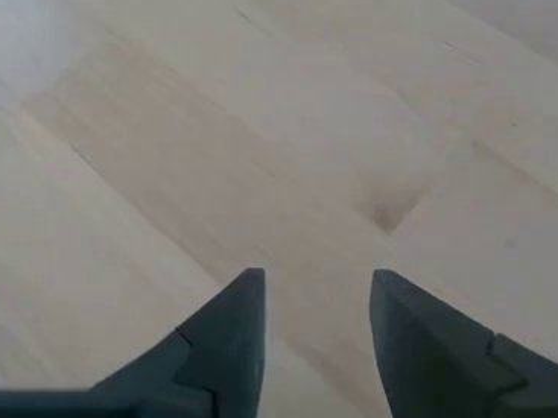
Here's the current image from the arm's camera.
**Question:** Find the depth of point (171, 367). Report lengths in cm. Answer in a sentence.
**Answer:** Measured from the camera, point (171, 367) is 6.3 centimeters away.

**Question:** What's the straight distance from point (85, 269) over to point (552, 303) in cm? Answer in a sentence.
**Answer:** The segment joining point (85, 269) and point (552, 303) has a length of 13.3 centimeters.

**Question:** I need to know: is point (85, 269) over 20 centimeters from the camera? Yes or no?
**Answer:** No.

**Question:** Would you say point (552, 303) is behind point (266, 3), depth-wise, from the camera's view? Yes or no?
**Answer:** No.

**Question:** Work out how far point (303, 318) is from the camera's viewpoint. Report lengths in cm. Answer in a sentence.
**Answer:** The camera depth at point (303, 318) is 13.6 centimeters.

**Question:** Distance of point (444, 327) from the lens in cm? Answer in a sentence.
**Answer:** The image puts point (444, 327) at a depth of 7.6 centimeters.

